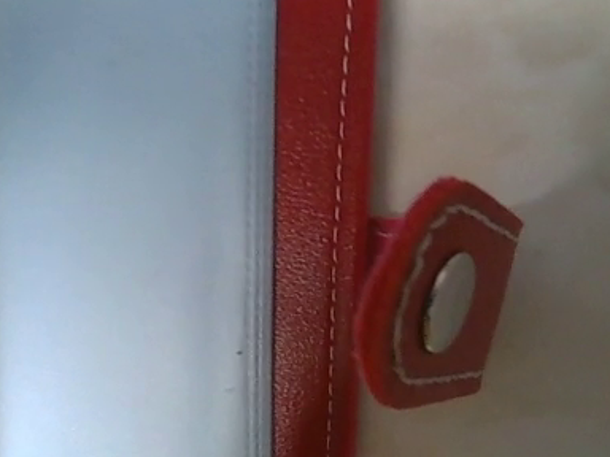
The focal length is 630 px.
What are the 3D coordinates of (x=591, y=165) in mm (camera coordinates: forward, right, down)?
(86, 37, -8)

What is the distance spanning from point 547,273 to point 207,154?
0.05 meters

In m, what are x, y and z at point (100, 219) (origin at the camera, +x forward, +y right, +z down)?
(0.102, -0.034, -0.001)

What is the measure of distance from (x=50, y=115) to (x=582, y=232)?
8.3 cm

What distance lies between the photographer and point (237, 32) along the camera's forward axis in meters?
0.09

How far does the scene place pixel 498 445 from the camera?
0.299 feet

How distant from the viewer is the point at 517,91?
8.8 cm

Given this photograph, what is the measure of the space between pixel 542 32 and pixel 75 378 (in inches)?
3.57

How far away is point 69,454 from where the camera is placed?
0.11 metres

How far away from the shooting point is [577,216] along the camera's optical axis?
86 mm

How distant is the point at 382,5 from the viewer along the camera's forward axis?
94mm

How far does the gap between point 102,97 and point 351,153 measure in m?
0.04

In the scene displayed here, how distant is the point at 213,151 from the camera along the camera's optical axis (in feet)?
0.31

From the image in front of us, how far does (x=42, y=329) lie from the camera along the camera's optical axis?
0.11m

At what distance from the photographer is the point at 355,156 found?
0.299 feet

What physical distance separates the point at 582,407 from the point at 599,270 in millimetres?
19

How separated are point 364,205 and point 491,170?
0.02 m

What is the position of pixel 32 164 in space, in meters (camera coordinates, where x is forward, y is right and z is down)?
(0.105, -0.047, -0.011)
